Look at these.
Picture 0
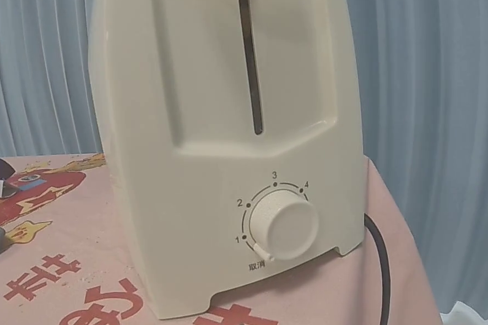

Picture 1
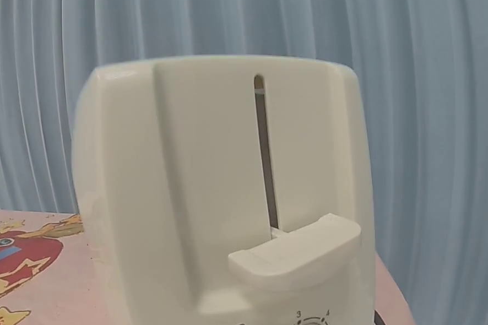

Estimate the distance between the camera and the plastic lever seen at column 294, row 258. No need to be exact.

4 inches

